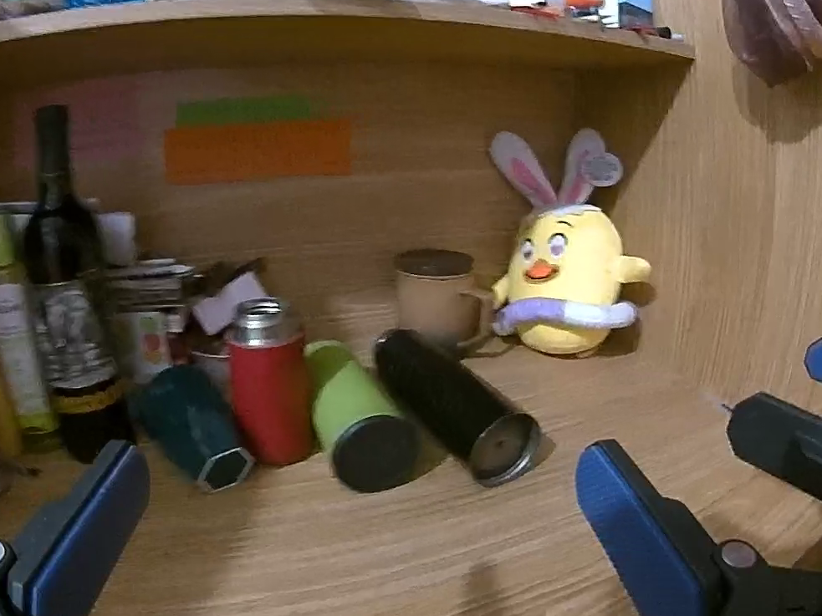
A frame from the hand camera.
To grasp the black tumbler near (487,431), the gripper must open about 5.9cm.
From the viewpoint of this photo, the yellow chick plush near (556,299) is 52.7cm away.
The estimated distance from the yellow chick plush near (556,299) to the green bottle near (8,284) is 53.1cm.
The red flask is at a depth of 37.3cm.
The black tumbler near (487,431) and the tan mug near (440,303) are 22.3cm apart.
